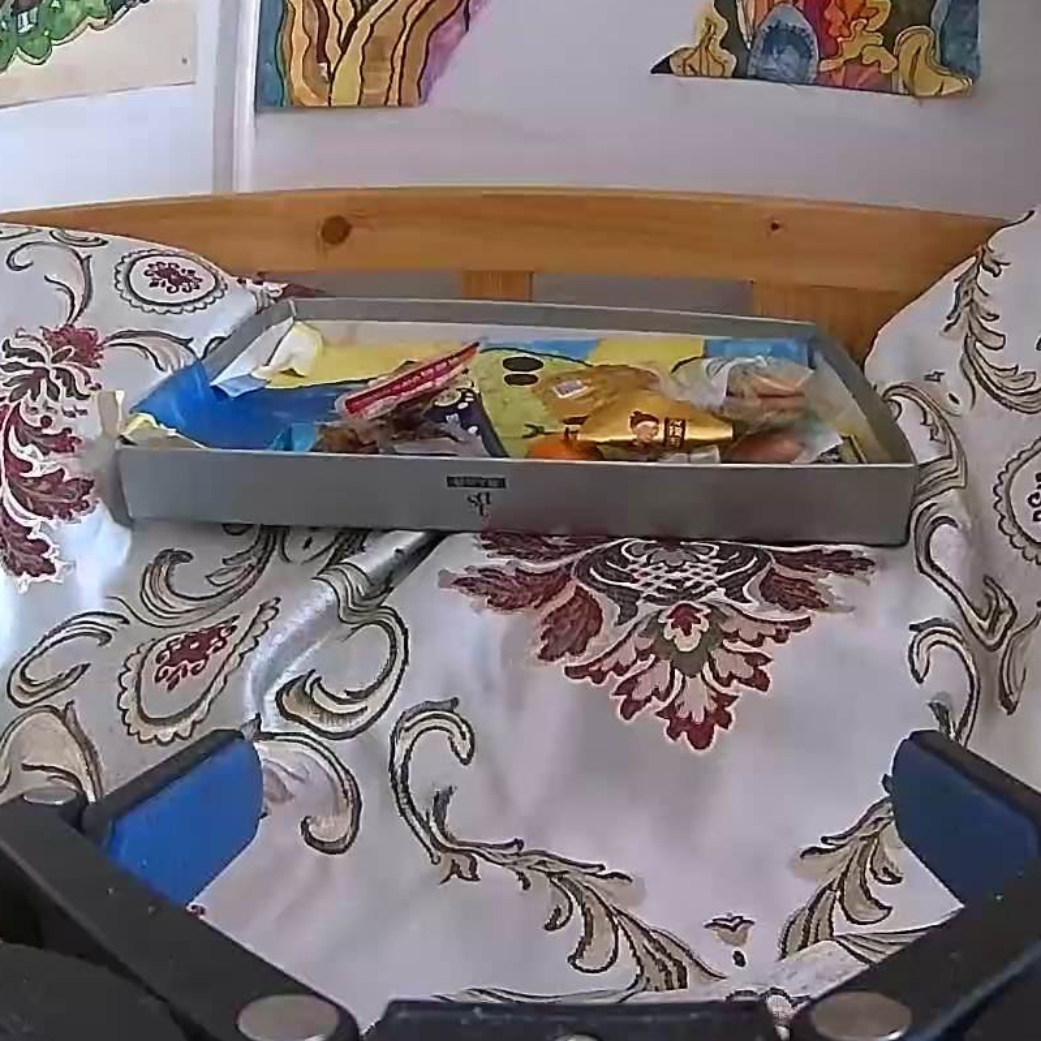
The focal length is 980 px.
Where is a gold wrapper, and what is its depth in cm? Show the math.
Position in the image: (641, 421)
Endpoints: (586, 419), (733, 428)
Size in the image = √((733 - 586)² + (428 - 419)²) = 147 px
Physical size ≈ 6.1 cm
Distance from the camera = focal length × physical size / size in the image = 980 × 6.1 / 147 = 40.7 cm
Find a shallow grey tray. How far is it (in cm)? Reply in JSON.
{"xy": [207, 485], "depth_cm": 40.4}
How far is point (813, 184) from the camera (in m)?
0.651
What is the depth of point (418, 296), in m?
0.622
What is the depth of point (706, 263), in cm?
60.6
